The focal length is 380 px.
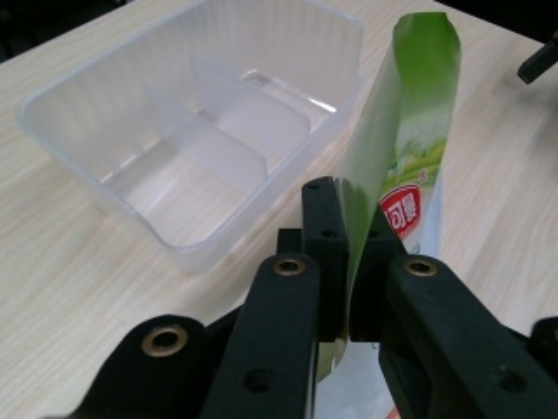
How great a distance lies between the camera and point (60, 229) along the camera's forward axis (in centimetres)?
30.1

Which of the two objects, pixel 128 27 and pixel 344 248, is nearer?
pixel 344 248

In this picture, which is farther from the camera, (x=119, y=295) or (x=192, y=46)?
(x=192, y=46)

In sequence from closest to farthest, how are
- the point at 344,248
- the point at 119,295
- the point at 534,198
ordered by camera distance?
the point at 344,248 < the point at 119,295 < the point at 534,198

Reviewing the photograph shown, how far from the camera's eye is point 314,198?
0.106m

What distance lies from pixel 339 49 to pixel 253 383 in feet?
1.063

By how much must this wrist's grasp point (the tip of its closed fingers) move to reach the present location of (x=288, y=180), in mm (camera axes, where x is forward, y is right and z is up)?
(199, -10, 25)

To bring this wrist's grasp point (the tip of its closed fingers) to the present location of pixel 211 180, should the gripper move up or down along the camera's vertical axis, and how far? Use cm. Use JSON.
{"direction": "up", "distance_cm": 2.6}

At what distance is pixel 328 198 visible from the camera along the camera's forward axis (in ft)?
0.348

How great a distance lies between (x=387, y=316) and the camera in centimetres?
8.0

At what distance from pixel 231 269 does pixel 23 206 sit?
0.176 meters

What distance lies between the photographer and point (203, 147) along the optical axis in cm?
30.9

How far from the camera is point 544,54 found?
360 millimetres

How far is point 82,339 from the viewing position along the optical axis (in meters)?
0.255

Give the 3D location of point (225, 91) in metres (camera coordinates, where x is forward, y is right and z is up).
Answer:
(0.326, -0.045, 0.100)

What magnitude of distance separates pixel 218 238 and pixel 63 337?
0.122 m

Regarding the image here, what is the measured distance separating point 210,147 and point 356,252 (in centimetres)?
23.7

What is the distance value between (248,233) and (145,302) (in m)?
0.088

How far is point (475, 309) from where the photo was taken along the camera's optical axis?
0.203 feet

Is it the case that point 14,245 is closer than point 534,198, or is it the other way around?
point 14,245

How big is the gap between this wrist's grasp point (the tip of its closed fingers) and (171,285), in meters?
0.196

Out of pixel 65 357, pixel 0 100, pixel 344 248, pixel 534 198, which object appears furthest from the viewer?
pixel 0 100

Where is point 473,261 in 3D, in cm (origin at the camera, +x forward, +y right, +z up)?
(28.4, 15.2, -4.0)

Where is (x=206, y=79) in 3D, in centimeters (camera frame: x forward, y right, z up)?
(33.3, -6.2, 11.3)

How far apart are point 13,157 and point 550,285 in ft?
1.487

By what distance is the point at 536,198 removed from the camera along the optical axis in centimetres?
31.8

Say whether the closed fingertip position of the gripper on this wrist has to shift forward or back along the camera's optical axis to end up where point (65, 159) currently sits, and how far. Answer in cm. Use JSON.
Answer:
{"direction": "forward", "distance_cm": 11.6}
